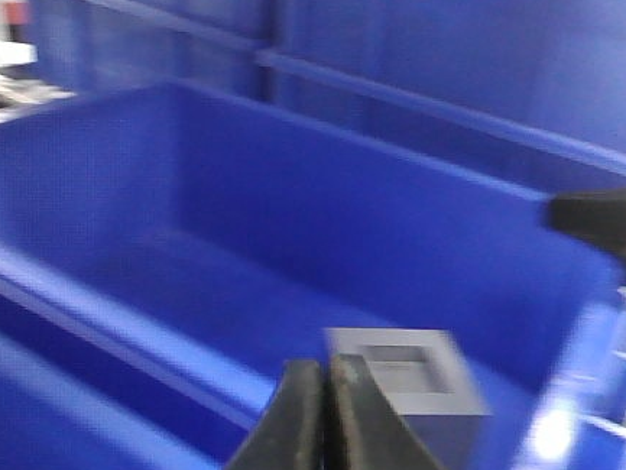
Tell me the distance between the camera and the point at (291,49).
83.5cm
Tell me the distance between the camera and the point at (589,109).
67.3cm
Tell me the distance between the camera and the point at (99,96).
64.7cm
Tell me the distance between the camera and the point at (573,71).
66.8cm
Tell me the distance between the camera and the point at (320,168).
66.6cm
Tell me the distance between the camera and the point at (590,204).
48.3cm
